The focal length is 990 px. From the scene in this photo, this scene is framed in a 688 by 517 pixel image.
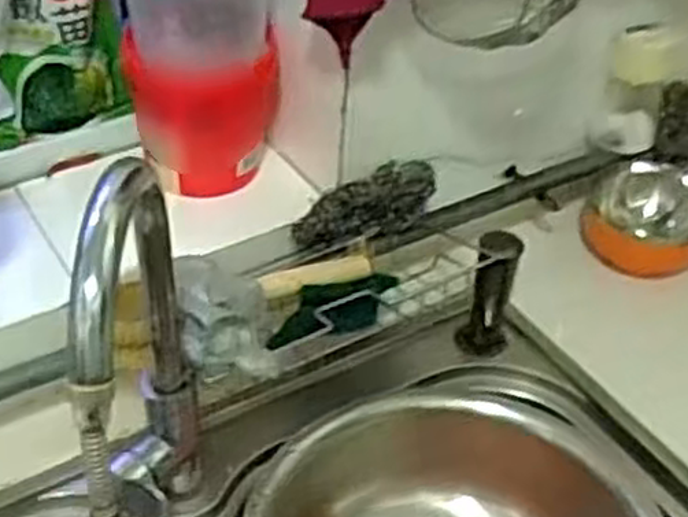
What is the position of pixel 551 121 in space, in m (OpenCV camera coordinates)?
(0.202, -0.133, 1.001)

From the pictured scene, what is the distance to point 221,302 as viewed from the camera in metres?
0.721

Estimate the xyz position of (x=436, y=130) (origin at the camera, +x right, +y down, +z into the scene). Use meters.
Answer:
(0.084, -0.116, 0.926)

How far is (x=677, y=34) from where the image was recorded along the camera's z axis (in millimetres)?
949

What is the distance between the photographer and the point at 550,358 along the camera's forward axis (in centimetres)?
87.0

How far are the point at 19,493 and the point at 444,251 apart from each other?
41.5cm

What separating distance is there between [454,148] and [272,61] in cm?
20.1

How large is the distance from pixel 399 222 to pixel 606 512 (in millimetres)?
293

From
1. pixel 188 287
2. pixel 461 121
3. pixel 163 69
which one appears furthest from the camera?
pixel 461 121

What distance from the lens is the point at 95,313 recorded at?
467 millimetres

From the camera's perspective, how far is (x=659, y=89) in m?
0.994

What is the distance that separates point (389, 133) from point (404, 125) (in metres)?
0.017

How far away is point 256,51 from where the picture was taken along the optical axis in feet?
2.772

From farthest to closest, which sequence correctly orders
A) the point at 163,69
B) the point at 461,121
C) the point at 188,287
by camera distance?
1. the point at 461,121
2. the point at 163,69
3. the point at 188,287

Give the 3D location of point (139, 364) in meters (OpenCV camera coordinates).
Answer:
(-0.150, 0.077, 0.711)

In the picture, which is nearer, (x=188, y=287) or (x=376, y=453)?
(x=188, y=287)

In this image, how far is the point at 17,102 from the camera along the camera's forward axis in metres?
0.873

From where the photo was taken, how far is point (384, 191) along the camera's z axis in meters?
0.863

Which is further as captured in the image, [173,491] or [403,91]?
[403,91]

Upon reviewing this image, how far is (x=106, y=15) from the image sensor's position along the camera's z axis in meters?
0.879

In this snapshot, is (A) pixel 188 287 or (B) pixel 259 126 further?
(B) pixel 259 126

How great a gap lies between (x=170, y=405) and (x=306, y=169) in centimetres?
30.6

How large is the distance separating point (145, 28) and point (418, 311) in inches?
12.60
